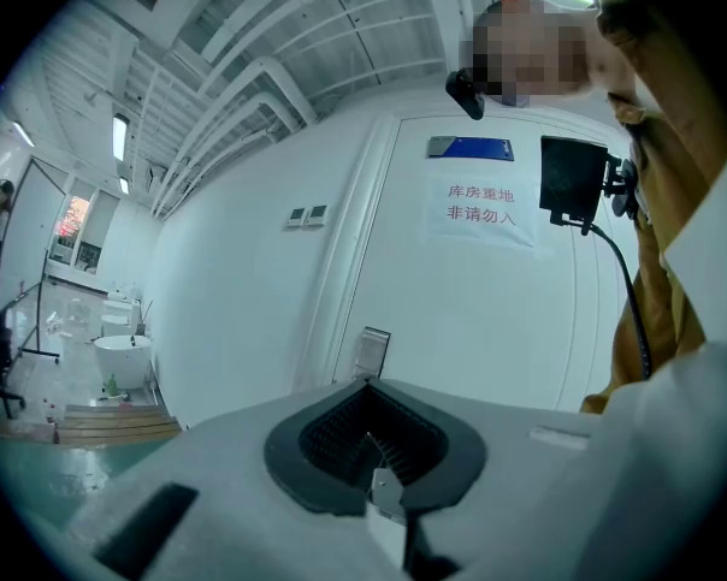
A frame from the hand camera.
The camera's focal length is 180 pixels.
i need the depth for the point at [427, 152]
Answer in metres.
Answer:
About 0.535 metres
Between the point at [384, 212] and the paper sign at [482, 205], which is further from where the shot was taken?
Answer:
The point at [384, 212]
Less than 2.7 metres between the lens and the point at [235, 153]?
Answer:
Yes
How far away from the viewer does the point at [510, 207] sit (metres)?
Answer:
About 0.395 metres
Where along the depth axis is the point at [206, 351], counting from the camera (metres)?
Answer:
About 0.778 metres
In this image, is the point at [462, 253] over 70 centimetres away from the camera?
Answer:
No
